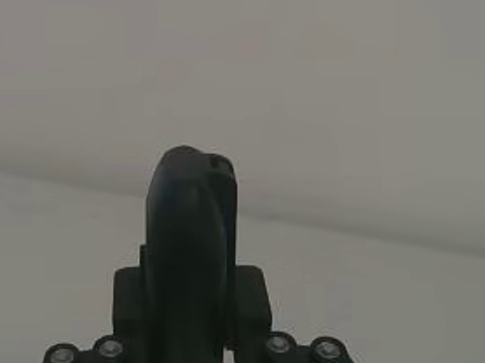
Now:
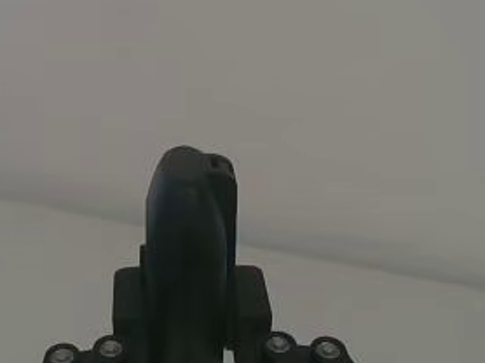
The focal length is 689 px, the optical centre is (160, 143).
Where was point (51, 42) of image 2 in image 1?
out of view
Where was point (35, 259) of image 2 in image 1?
out of view
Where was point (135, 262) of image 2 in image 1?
on the gripper
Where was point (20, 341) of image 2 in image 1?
out of view
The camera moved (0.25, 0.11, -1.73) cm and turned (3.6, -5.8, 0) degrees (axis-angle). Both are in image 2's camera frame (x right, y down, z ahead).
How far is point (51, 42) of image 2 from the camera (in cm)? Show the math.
In image 1: out of view, so can't triangulate
Depth by eye ≈ 57.0 cm
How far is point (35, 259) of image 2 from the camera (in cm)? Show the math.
In image 1: out of view, so can't triangulate
Depth by eye ≈ 51.8 cm
